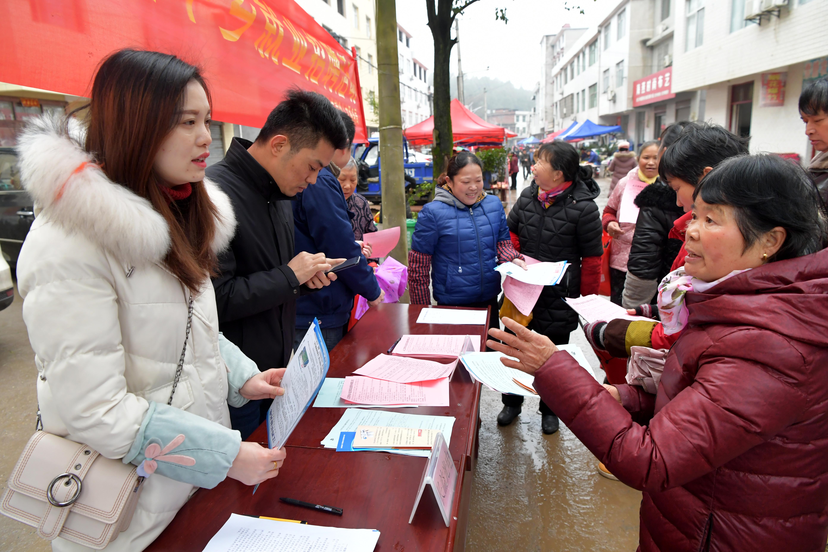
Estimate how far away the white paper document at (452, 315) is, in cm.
241.4
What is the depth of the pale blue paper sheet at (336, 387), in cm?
160.4
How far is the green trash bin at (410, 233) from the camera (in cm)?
558.6
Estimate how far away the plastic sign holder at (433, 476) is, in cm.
105.9
